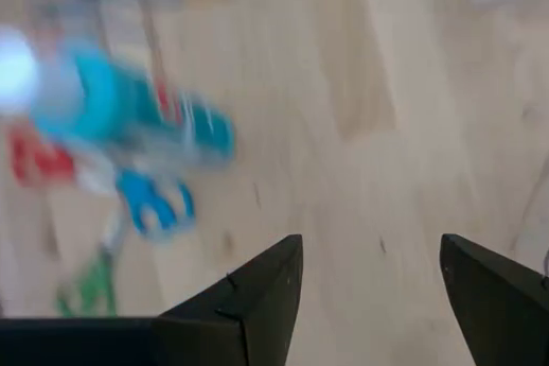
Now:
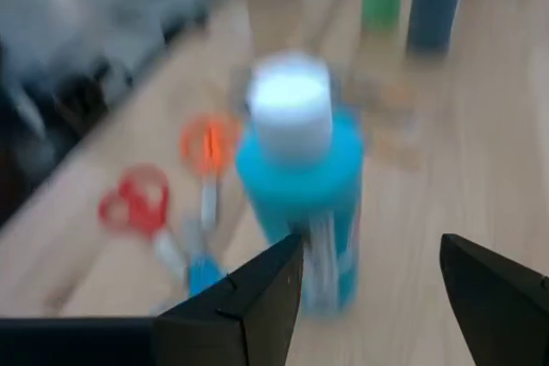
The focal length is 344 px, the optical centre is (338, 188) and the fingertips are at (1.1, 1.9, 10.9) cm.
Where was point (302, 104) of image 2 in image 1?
[21, 86]
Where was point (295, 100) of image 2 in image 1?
[14, 84]
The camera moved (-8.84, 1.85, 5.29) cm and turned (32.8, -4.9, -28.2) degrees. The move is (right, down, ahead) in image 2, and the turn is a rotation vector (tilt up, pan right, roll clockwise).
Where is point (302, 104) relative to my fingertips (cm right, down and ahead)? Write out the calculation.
Match in image 1: (21, 86)
Lens distortion: small
With the camera's turn undone = (21, 86) rotated by (-32.8, 4.9, 28.2) degrees = (126, 169)
Parallax in x = 126 - 302 = -176 px
Pixels from centre = 126 - 338 = -212 px
Depth = (focal length · move right - pixels from centre · move ahead) / parallax = (344 · (-8.84) - (-212) · 5.29) / (-176) = (-3040.96 - (-1121.48)) / (-176) = -1919.48 / (-176) = 10.9 cm
Right of the camera = (x - centre x) · depth / focal length = (302 - 338) · 10.9 / 344 = -1.1 cm
Down from the camera = (y - centre y) · depth / focal length = (104 - 188) · 10.9 / 344 = -2.7 cm
From the fingertips = (right, down, depth) - fingertips = (-1.1, -2.7, 10.9) - (1.1, 1.9, 10.9) = (-2.2, -4.6, 0.0) cm
Between the fingers? no
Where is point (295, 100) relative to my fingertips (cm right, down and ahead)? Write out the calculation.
Match in image 1: (14, 84)
Lens distortion: small
With the camera's turn undone = (14, 84) rotated by (-32.8, 4.9, 28.2) degrees = (123, 165)
Parallax in x = 123 - 295 = -172 px
Pixels from centre = 123 - 338 = -215 px
Depth = (focal length · move right - pixels from centre · move ahead) / parallax = (344 · (-8.84) - (-215) · 5.29) / (-172) = (-3040.96 - (-1137.35)) / (-172) = -1903.61 / (-172) = 11.1 cm
Right of the camera = (x - centre x) · depth / focal length = (295 - 338) · 11.1 / 344 = -1.4 cm
Down from the camera = (y - centre y) · depth / focal length = (100 - 188) · 11.1 / 344 = -2.8 cm
From the fingertips = (right, down, depth) - fingertips = (-1.4, -2.8, 11.1) - (1.1, 1.9, 10.9) = (-2.5, -4.7, 0.2) cm
Between the fingers? no
